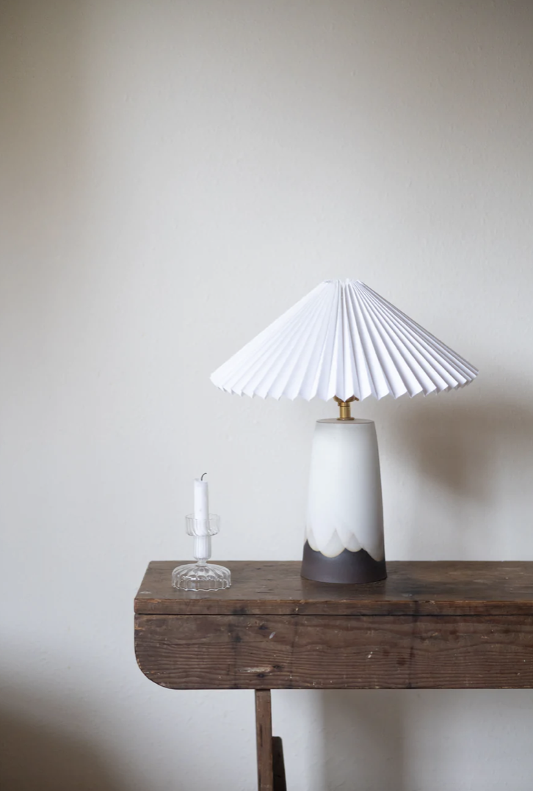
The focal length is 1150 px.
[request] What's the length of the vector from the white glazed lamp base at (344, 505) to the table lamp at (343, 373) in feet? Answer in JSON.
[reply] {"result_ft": 0.7}
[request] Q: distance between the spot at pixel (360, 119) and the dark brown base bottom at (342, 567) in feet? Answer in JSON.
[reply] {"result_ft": 2.7}
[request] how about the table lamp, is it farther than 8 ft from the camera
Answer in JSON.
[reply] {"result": false}
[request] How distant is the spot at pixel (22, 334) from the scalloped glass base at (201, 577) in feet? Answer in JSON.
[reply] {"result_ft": 2.0}
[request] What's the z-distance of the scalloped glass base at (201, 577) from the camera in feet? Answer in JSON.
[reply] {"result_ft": 5.6}
